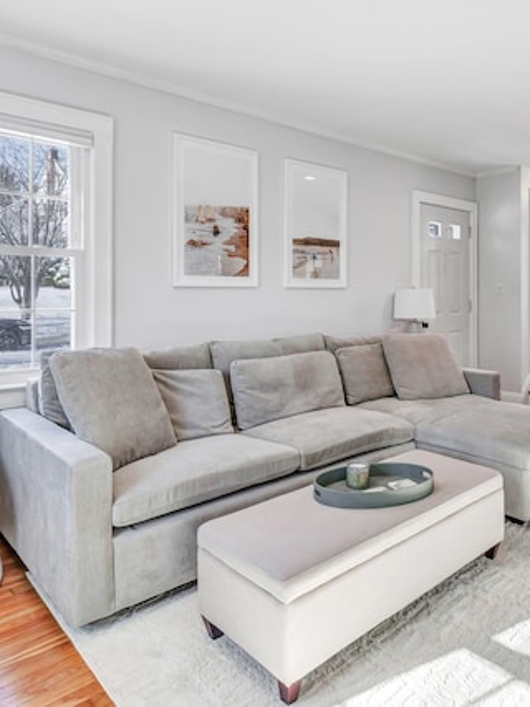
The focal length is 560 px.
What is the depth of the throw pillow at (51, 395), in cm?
256.8
